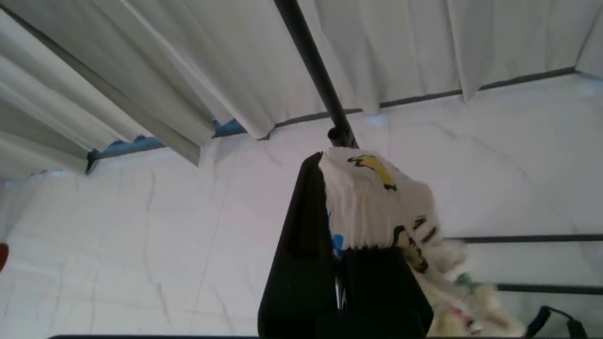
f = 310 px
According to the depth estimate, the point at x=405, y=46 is 116 centimetres from the camera.
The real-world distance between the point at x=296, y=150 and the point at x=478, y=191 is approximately 78 centimetres.
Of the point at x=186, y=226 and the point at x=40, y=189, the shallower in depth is the point at x=186, y=226.
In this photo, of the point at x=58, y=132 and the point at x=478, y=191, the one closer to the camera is the point at x=478, y=191.
